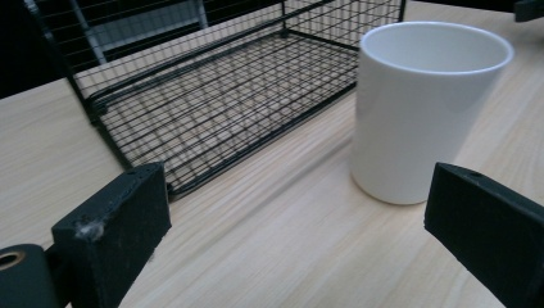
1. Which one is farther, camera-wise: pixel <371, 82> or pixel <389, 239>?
Pixel <389, 239>.
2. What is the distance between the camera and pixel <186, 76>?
38.2 cm.
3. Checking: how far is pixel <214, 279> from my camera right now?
16.8 cm.
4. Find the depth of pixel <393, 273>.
16.0 cm.
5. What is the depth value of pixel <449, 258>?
16.4 cm.
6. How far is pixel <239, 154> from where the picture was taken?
23.9 cm.
